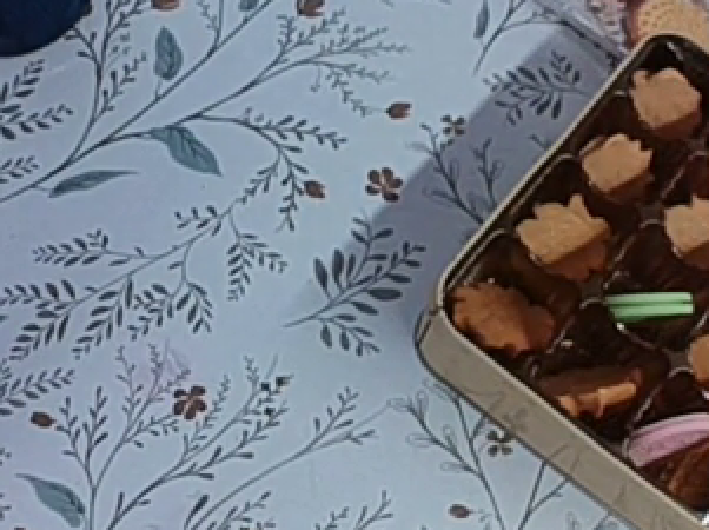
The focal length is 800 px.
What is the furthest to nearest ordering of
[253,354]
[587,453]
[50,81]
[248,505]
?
[50,81]
[253,354]
[248,505]
[587,453]

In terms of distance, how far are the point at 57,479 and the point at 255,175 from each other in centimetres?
15.7

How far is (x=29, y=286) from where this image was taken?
33.4cm

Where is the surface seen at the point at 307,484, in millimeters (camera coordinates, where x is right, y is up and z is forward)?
(-20, -87, 314)

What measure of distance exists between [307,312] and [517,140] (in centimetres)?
12.9

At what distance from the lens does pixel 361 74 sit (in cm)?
37.8

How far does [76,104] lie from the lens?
0.365 metres

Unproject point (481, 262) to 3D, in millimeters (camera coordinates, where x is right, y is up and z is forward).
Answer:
(48, 1, 304)

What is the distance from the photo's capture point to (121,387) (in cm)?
32.2

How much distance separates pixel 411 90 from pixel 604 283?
0.137 m

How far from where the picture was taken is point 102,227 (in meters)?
0.345

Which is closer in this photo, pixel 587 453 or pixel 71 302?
pixel 587 453

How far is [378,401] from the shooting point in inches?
12.85

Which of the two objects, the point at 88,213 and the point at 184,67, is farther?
the point at 184,67

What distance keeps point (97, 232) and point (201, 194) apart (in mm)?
49

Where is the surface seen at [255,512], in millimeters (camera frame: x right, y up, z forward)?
(-41, -98, 309)

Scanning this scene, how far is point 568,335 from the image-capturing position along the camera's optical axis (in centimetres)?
29.7

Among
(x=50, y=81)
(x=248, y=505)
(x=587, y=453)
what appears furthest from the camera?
(x=50, y=81)

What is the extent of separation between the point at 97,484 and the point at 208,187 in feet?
0.449

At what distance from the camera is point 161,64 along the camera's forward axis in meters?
0.373

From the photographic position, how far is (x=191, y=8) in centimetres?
38.6

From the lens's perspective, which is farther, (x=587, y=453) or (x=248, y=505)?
(x=248, y=505)

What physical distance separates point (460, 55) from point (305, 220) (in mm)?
116
